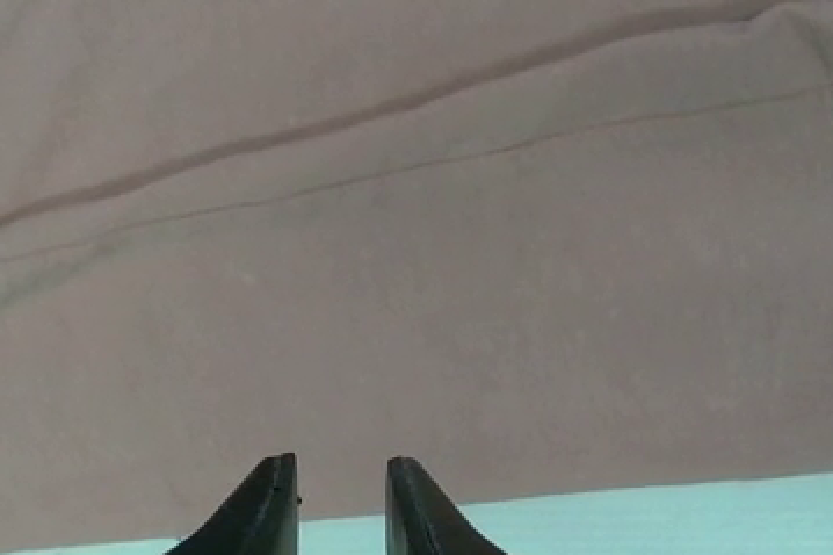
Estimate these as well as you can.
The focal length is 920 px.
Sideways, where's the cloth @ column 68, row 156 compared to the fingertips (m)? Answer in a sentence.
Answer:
It comes to 0.075 meters left.
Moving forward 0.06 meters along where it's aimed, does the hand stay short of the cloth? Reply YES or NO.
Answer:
YES
